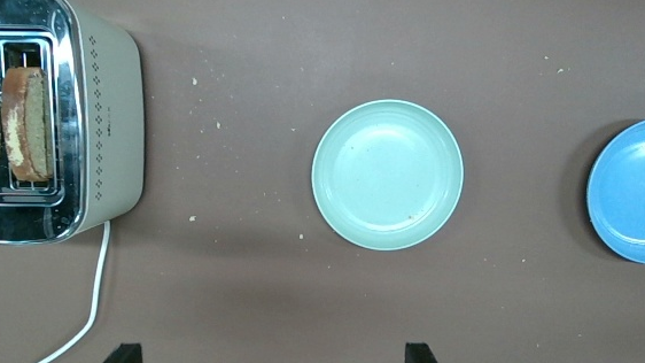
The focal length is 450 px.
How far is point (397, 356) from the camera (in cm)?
63.6
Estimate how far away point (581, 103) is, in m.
0.59
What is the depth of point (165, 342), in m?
0.64
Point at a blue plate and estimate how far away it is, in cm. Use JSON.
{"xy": [627, 185], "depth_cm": 59.5}
